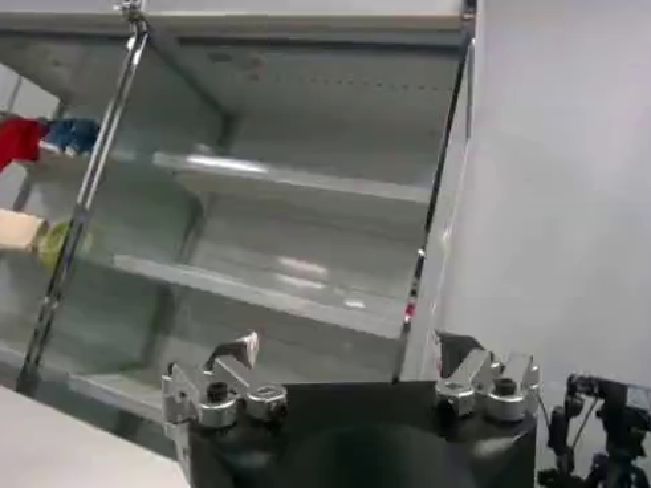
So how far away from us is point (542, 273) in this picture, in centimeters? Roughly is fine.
about 143cm

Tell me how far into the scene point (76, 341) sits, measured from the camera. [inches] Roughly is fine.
about 51in

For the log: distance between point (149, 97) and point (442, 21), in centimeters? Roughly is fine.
about 90cm

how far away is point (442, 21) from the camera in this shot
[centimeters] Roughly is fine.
about 100cm

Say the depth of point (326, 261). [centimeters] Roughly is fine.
about 152cm

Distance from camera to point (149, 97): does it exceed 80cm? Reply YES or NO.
YES

